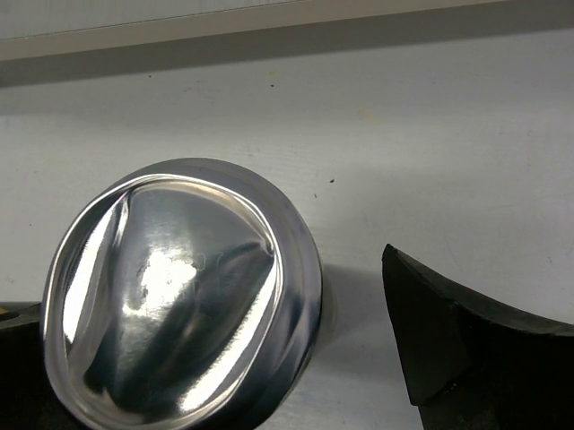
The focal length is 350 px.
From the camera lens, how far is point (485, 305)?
0.086 metres

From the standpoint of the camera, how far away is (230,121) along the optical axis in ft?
0.762

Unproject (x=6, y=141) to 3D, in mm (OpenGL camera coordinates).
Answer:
(-216, 54, -262)

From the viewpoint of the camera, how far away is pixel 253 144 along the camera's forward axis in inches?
8.89

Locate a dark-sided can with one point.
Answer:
(180,296)

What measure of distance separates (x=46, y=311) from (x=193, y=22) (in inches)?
6.26

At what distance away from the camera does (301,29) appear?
0.781ft

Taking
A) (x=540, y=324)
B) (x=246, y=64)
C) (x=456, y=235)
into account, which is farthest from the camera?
(x=246, y=64)

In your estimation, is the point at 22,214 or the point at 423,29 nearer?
the point at 423,29

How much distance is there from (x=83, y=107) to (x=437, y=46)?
248 millimetres

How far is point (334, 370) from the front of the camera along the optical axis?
18.9 centimetres

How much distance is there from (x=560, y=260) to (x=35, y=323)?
22.1 cm

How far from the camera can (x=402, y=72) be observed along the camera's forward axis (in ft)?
0.718

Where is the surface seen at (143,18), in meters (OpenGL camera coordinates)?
(-0.078, 0.101, -0.181)

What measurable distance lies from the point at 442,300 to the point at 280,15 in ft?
0.511

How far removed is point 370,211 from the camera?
0.669ft

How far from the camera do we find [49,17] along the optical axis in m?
0.192
